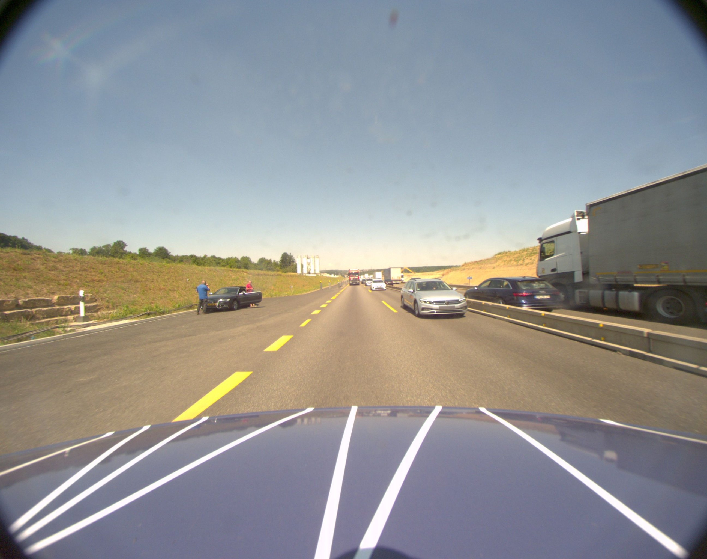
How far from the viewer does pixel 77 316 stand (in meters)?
10.8

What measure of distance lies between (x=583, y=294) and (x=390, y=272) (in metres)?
51.4

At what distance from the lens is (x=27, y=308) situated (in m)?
9.37

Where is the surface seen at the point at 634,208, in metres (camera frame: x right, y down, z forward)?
(8.38, -2.20, 7.45)

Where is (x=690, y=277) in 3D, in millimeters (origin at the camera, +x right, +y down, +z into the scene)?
(8450, -123, 6250)

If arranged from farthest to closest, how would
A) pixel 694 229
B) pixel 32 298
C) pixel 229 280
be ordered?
1. pixel 229 280
2. pixel 32 298
3. pixel 694 229

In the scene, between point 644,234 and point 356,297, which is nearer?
point 644,234

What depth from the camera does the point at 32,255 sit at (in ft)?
38.9

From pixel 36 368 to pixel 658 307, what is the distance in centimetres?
1561

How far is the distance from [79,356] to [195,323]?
4.62 meters

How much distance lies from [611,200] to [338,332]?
9.83m

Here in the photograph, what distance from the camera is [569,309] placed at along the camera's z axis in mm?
7485

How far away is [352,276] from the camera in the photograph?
198ft

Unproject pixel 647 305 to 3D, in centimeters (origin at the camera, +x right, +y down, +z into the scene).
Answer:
(853, 67, 722)

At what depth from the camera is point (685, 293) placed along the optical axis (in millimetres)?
6436

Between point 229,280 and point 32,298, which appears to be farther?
point 229,280

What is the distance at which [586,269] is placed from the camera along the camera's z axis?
29.9 ft

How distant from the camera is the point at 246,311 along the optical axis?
14.6m

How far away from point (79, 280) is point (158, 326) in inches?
231

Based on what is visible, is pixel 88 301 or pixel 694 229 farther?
pixel 88 301

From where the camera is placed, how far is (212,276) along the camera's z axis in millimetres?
23619

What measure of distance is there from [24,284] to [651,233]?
2219 cm

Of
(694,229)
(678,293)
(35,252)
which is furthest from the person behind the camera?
(35,252)
